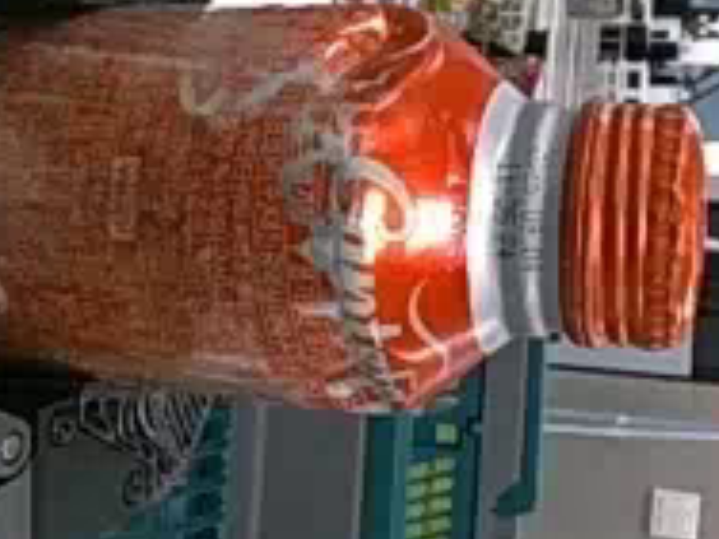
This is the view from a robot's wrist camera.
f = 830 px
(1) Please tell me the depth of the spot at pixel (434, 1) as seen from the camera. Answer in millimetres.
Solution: About 1520 millimetres
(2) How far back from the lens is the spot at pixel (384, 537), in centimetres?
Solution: About 27.1 centimetres
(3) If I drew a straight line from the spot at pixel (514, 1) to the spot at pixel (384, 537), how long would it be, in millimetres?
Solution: About 1446 millimetres
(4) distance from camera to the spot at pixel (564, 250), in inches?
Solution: About 5.1 inches
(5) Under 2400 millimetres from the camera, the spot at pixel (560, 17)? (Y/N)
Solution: Y
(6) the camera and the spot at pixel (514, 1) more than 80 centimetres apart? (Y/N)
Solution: Y
